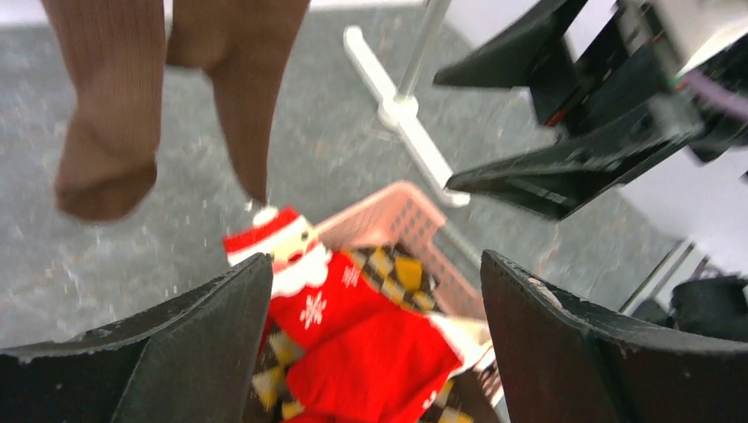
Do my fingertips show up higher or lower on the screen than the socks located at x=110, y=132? lower
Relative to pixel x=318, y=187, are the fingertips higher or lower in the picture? lower
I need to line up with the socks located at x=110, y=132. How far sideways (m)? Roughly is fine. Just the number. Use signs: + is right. -0.15
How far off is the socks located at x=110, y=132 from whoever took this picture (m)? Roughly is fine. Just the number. 0.21
